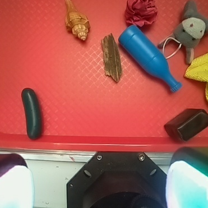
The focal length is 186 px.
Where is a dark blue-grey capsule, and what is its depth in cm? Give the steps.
Pixel: (31, 112)
Edges: (29, 88), (36, 138)
Apparent size = sqrt((36 - 29)^2 + (138 - 88)^2) = 50 px
Actual size ≈ 7.3 cm
Depth = focal length * actual size / apparent size = 186 * 7.3 / 50 = 27.2 cm
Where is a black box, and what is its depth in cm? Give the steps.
Pixel: (187, 123)
Edges: (170, 137), (205, 111)
Apparent size = sqrt((205 - 170)^2 + (137 - 111)^2) = 44 px
Actual size ≈ 5.8 cm
Depth = focal length * actual size / apparent size = 186 * 5.8 / 44 = 24.5 cm
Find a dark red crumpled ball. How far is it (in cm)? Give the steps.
Pixel: (141, 8)
Edges: (124, 13), (155, 6)
Apparent size = sqrt((155 - 124)^2 + (13 - 6)^2) = 32 px
Actual size ≈ 4.5 cm
Depth = focal length * actual size / apparent size = 186 * 4.5 / 32 = 26.2 cm
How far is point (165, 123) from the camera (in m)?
0.276
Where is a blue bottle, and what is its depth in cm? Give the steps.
Pixel: (149, 58)
Edges: (124, 30), (179, 89)
Apparent size = sqrt((179 - 124)^2 + (89 - 30)^2) = 81 px
Actual size ≈ 11.2 cm
Depth = focal length * actual size / apparent size = 186 * 11.2 / 81 = 25.7 cm
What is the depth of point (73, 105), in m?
0.284
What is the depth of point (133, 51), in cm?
26.5
